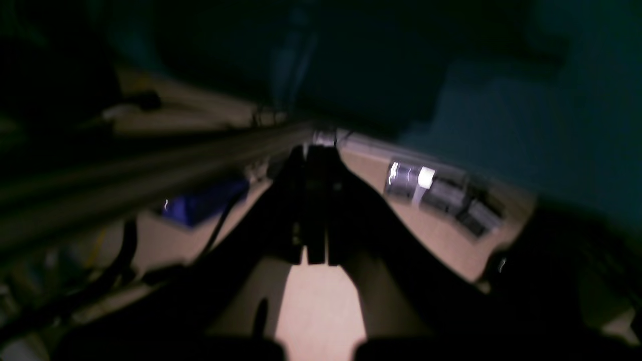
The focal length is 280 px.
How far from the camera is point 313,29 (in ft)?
0.499

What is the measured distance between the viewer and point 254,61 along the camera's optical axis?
0.537ft

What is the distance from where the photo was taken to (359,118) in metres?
0.157

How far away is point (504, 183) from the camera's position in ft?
0.488

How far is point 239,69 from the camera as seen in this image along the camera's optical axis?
16.5cm

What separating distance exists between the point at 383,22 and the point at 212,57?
102 millimetres

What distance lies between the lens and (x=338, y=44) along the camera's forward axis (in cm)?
15.1

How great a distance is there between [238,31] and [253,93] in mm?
36

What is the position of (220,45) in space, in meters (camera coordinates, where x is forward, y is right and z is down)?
(0.167, -0.061, -0.082)

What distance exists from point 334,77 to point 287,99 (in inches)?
1.21

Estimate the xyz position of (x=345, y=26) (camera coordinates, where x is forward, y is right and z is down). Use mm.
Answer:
(148, 13, -83)

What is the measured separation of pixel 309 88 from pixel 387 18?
0.180ft

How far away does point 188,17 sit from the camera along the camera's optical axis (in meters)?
0.168

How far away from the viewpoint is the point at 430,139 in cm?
15.1

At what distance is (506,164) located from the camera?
0.146 m

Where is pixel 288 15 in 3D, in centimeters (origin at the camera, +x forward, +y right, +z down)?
(15.3, -1.8, -9.3)
